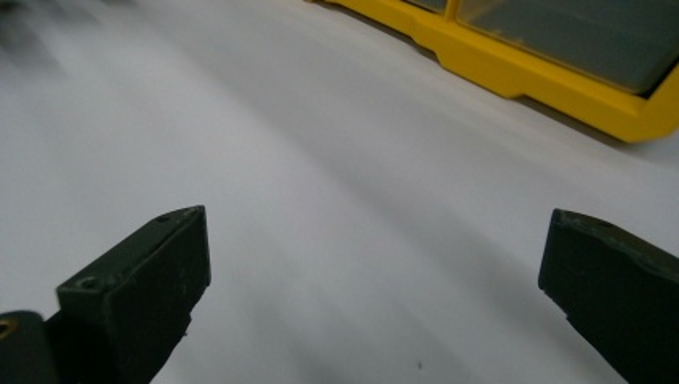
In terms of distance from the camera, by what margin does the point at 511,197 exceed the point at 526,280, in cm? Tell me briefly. Approximately 2.6 centimeters.
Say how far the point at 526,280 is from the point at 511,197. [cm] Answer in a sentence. I get 4.3 centimeters.
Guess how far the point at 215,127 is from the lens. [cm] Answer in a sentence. It's roughly 20.0 centimeters from the lens.
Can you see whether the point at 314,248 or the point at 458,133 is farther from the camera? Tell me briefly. Looks like the point at 458,133.
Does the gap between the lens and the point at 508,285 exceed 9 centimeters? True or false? True.
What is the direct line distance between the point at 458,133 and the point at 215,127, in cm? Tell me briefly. approx 13.9 centimeters
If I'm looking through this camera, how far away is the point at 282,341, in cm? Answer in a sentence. The camera is 12.7 centimeters from the point at 282,341.
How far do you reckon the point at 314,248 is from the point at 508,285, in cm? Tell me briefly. Around 8.1 centimeters, point to point.
